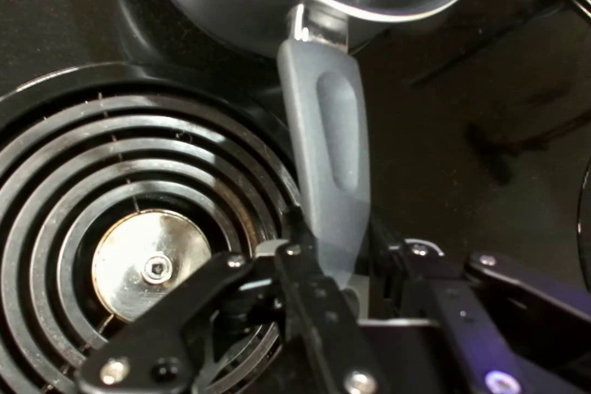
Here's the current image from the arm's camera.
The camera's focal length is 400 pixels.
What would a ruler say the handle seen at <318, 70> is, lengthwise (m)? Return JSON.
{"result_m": 0.094}
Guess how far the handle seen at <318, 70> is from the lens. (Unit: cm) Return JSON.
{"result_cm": 16.3}
